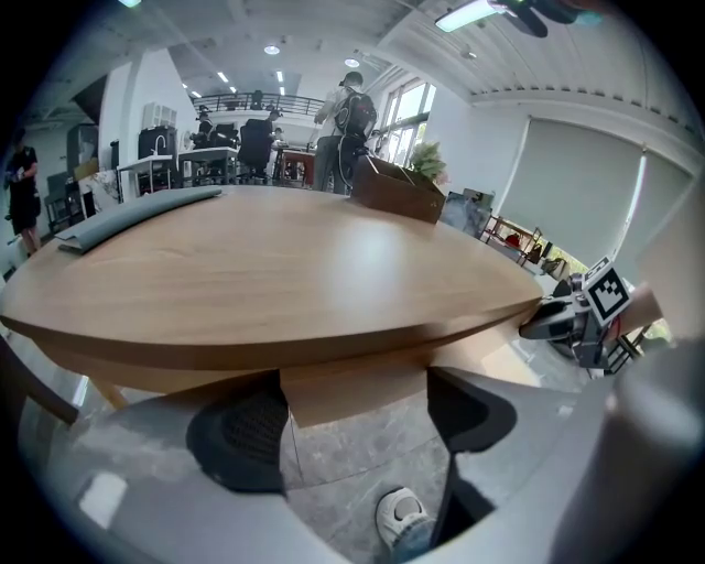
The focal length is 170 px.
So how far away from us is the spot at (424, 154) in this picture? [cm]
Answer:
It's about 37.1 cm away.
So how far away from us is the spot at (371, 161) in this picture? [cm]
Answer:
It's about 35.7 cm away.
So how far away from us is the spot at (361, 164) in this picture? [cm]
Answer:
It's about 35.7 cm away.
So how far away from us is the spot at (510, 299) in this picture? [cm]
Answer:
It's about 11.4 cm away.
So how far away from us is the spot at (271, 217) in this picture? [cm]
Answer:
It's about 14.2 cm away.
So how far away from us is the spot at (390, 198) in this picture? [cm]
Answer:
It's about 31.7 cm away.
